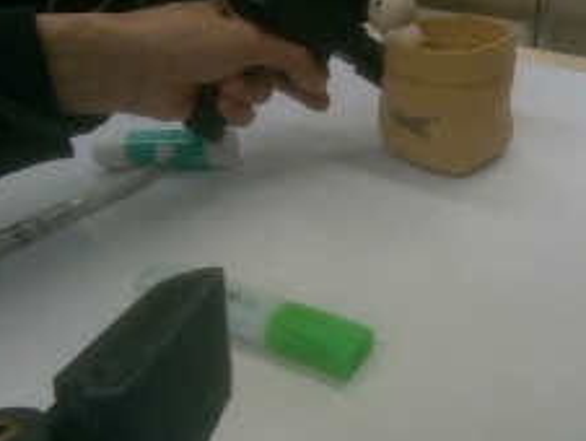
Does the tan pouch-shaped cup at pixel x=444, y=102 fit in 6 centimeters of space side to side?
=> no
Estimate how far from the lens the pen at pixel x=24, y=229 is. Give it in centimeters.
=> 32.2 centimeters
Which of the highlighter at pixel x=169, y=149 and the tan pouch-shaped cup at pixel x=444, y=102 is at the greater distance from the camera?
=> the highlighter
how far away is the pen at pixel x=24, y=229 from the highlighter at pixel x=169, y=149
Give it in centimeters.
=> 9.9 centimeters
